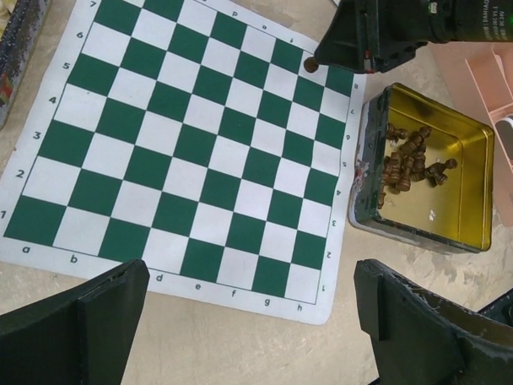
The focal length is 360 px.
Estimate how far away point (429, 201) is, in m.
0.475
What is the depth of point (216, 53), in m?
0.401
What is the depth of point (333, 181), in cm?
42.6
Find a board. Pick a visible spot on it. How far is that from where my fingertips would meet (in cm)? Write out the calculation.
Where the fingertips would meet: pixel (255, 267), depth ≈ 14.8 cm
Board: pixel (180, 166), depth ≈ 36.3 cm
Forward = object depth - fingertip depth = 36.3 - 14.8 = 21.5 cm
Right of the fingertips ≈ -8.6 cm
Down from the fingertips ≈ -6.5 cm
Total distance = √(forward² + right² + down²) = √(21.5² + (-8.6)² + (-6.5)²) = 24.1 cm
